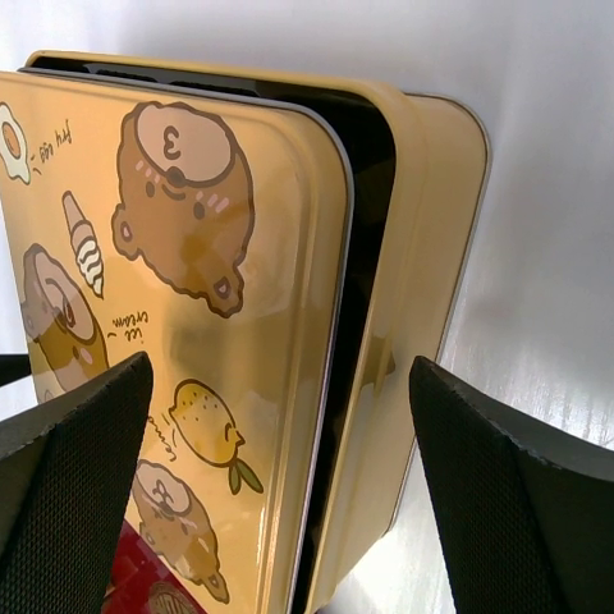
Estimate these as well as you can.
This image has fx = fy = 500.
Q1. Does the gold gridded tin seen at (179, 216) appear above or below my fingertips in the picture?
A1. In the picture, the gold gridded tin seen at (179, 216) is above the fingertips.

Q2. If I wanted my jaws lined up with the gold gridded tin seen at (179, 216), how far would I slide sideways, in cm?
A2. The arm's lateral step to align the jaws with the gold gridded tin is 2.4 centimetres to the left.

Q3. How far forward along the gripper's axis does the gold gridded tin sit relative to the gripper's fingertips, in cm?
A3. To be level with the gold gridded tin, the gripper must still advance 1.5 centimetres.

